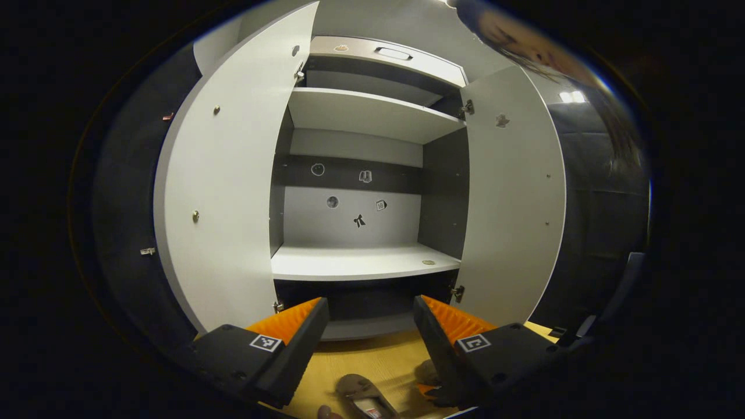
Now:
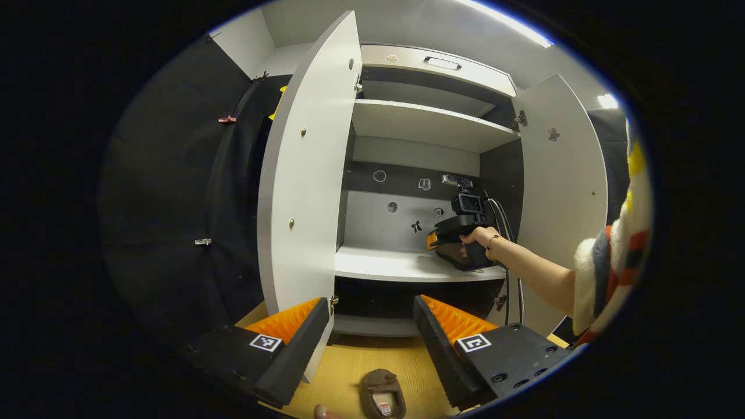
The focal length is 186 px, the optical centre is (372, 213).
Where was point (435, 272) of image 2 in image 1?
[384, 268]
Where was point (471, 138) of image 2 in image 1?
[415, 128]
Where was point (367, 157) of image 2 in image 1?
[305, 150]
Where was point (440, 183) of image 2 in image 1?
[381, 174]
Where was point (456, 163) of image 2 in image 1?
[398, 154]
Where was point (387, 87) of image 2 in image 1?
[333, 77]
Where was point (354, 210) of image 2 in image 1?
[291, 207]
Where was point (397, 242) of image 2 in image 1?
[340, 238]
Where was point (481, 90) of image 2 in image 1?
[430, 80]
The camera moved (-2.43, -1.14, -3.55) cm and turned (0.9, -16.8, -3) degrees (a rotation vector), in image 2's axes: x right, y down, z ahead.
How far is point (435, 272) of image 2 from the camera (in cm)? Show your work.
Same point in image 1: (384, 268)
Lens distortion: too large to triangulate
Depth ≈ 43.6 cm
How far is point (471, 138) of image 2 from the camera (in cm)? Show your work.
Same point in image 1: (415, 128)
Lens distortion: too large to triangulate
Depth ≈ 52.5 cm
